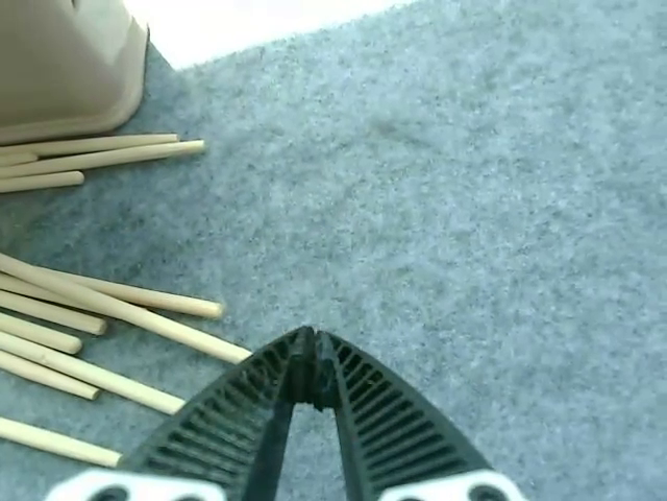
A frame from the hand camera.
(1) Where along the depth axis is the basket at x=63, y=62, counting from the camera? (in m) A rough figure will do.
Solution: 0.17
(2) Which of these is closer to the viewer: the loose chopsticks at x=116, y=309 or the spot at pixel x=240, y=390?
Solution: spot at pixel x=240, y=390
(3) Camera-to-spot at pixel x=440, y=464 range? (in m) A rough figure will do.
Solution: 0.08
(4) Report the depth value at the spot at pixel x=283, y=341. (in m) A rough figure will do.
Solution: 0.12
(5) camera to the spot at pixel x=367, y=357 distance pls
(in m) A rough figure will do.
Solution: 0.11
(6) Camera distance of the spot at pixel x=172, y=427? (in m) A rough figure will do.
Solution: 0.09
